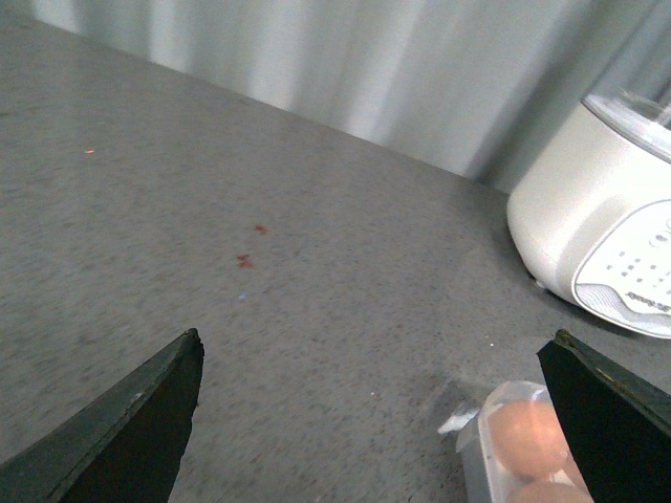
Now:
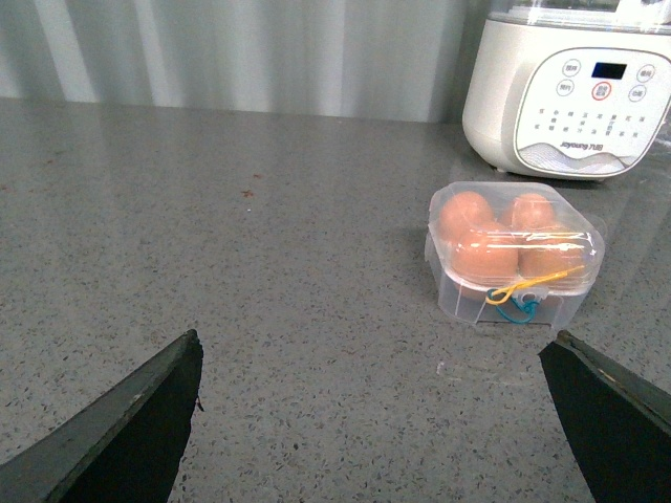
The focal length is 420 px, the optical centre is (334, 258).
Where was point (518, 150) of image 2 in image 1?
[576, 284]
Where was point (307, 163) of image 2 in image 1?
[323, 218]
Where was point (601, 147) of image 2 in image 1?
[667, 309]
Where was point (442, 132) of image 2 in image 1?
[476, 197]
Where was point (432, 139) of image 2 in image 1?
[466, 208]
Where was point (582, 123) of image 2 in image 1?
[660, 280]
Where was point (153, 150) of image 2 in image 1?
[132, 141]
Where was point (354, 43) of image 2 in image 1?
[411, 65]
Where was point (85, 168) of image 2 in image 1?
[29, 153]
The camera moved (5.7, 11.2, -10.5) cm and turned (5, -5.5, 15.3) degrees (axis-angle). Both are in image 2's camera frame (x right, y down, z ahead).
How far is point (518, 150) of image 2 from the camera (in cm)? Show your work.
Same point in image 1: (576, 284)
Lens distortion: small
Without the rotation = (576, 284) rotated by (-5, 5.5, -15.3) degrees = (636, 248)
Disparity in x = 636 - 518 = 118 px
Pixels from centre = 636 - 334 = 302 px
Depth = (focal length * move right - pixels from centre * move ahead) / disparity = (420 * 5.7 - 302 * (-10.5)) / 118 = (2394 - (-3171)) / 118 = 5565 / 118 = 47.2 cm
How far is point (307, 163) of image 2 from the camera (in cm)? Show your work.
Same point in image 1: (323, 218)
Lens distortion: small
Without the rotation = (323, 218) rotated by (-5, 5.5, -15.3) degrees = (358, 253)
Disparity in y = 253 - 163 = 90 px
Pixels from centre = 253 - 258 = -5 px
Depth = (focal length * move down - pixels from centre * move ahead) / disparity = (420 * 11.2 - (-5) * (-10.5)) / 90 = (4704 - 52.5) / 90 = 4651.5 / 90 = 51.7 cm
